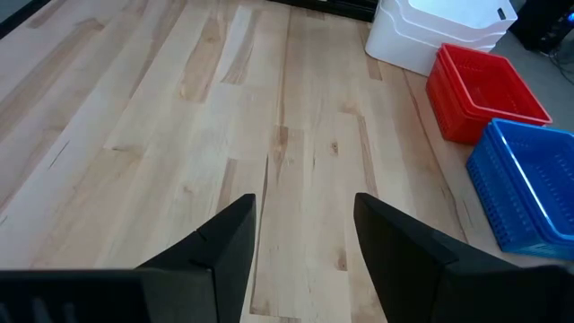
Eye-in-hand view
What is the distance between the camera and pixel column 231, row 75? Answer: 41.4cm
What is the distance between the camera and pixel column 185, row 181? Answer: 29.3cm
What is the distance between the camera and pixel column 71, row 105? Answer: 32.7cm
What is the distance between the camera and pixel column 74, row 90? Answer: 34.3cm
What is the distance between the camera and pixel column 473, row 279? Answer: 4.9cm
